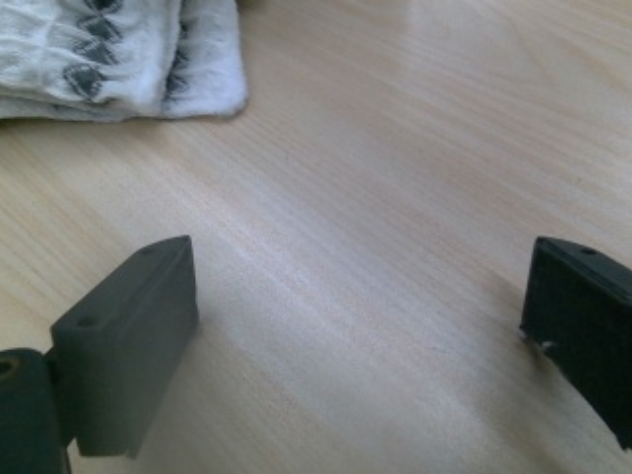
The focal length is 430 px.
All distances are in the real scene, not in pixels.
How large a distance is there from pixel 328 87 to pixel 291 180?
0.040m

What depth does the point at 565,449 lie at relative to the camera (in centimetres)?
9.0

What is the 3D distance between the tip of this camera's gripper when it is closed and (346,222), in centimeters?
1.2

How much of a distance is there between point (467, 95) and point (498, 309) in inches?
2.91

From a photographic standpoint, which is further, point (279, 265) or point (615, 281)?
point (279, 265)

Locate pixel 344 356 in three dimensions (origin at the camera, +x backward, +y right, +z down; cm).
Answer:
(-10.1, 0.7, 2.8)

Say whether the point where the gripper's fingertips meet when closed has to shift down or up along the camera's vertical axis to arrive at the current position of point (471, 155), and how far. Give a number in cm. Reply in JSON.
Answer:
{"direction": "up", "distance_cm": 3.1}

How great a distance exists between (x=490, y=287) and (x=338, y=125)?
6.7cm

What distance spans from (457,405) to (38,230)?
11.7cm

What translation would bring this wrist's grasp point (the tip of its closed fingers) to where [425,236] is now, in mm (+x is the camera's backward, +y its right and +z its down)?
(-4, 19, -7)

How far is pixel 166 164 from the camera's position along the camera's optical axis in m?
0.129

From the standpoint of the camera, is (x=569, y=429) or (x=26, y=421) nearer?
(x=26, y=421)

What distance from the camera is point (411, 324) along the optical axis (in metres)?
0.104

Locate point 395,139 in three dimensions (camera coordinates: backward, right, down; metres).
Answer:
(-0.132, 0.025, -0.030)

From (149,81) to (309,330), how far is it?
3.44 inches

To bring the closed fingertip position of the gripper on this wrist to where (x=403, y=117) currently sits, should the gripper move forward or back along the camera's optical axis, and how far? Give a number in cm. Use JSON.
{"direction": "forward", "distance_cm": 2.5}

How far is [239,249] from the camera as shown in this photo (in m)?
0.115

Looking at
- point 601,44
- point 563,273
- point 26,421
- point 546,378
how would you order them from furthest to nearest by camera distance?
point 601,44
point 546,378
point 563,273
point 26,421

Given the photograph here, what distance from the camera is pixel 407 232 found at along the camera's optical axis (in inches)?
4.59

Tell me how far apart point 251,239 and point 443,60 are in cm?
9.4

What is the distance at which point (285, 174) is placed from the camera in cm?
12.6

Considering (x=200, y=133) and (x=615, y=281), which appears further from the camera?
(x=200, y=133)

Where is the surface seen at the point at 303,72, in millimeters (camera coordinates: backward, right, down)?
(-148, -4, -57)

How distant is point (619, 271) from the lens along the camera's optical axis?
0.235 ft

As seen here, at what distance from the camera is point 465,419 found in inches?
3.69

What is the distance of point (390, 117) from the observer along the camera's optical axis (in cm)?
13.7

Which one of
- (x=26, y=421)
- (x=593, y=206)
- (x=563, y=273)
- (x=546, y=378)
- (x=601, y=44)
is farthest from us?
(x=601, y=44)
